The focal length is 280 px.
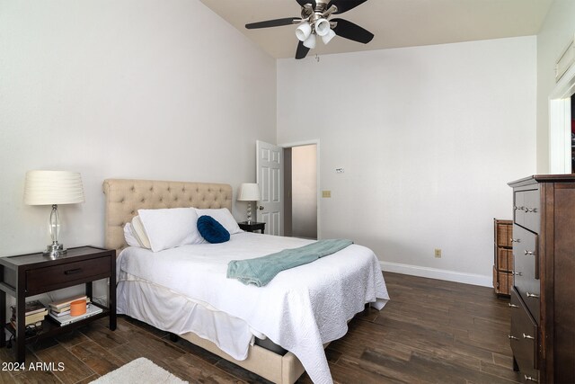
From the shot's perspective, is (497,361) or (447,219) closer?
(497,361)

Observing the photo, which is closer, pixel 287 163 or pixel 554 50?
pixel 554 50

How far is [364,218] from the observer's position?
14.2ft

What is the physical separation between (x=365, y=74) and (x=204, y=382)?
430 centimetres

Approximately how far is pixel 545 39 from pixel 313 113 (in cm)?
295

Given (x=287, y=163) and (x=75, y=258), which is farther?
(x=287, y=163)

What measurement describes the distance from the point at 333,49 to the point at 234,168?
241 cm

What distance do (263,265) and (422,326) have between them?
1593mm

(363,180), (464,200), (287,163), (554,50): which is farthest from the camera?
(287,163)

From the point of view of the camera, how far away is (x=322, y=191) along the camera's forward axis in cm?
470

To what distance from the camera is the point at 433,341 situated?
2170 millimetres

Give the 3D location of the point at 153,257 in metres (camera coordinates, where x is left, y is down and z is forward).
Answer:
(1.11, 0.54, 2.31)

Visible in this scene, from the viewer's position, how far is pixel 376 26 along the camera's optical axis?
3533mm

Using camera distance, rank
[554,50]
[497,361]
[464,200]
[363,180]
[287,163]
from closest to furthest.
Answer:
[497,361] → [554,50] → [464,200] → [363,180] → [287,163]

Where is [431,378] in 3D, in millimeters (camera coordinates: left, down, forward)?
(-899, 1159, 1739)

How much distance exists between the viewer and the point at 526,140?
3.38 meters

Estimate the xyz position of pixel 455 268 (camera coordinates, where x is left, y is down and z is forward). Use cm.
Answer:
(-224, 101, 371)

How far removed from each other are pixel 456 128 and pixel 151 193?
152 inches

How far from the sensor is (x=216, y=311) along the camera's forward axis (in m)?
1.83

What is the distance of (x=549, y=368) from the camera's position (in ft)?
3.71

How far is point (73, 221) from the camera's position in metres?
2.41

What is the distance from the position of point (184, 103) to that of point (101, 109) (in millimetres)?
989

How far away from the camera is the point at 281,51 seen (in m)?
4.70
